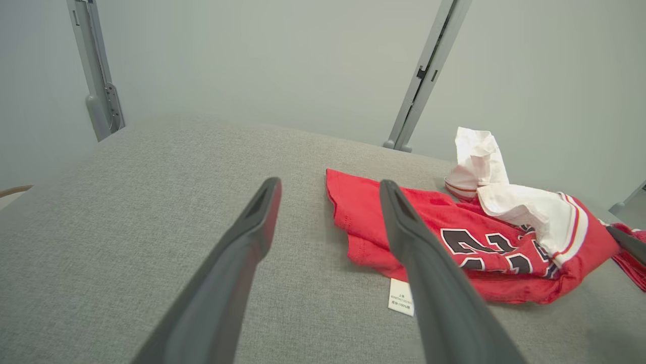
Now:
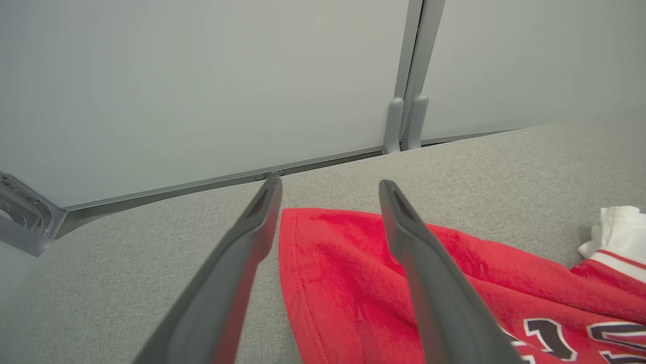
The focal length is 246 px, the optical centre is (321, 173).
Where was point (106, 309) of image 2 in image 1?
[207, 132]
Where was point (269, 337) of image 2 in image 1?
[287, 159]
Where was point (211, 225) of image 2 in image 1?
[265, 125]
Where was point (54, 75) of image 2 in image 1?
[185, 43]
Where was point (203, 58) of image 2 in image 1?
[277, 65]
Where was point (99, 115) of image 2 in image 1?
[196, 76]
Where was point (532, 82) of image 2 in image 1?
hidden
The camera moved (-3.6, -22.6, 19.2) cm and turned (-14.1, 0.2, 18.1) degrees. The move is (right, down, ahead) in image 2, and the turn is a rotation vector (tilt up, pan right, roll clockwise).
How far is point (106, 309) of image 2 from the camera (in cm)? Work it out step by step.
Same point in image 1: (207, 132)
Lens distortion: too large to triangulate
Depth ≈ 20.8 cm
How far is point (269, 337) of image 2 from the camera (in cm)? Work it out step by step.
Same point in image 1: (287, 159)
Lens distortion: small
Without the rotation = (287, 159) rotated by (14.1, -0.2, -18.1) degrees = (272, 109)
Shift in y = 109 − 337 = -228 px
Pixels from centre = 109 − 173 = -64 px
Depth = (focal length × move down − pixels from centre × move ahead) ÷ shift = (246 × (-22.6) − (-64) × 19.2) ÷ (-228) = (-5559.6 − (-1228.8)) ÷ (-228) = -4330.8 ÷ (-228) = 19.0 cm
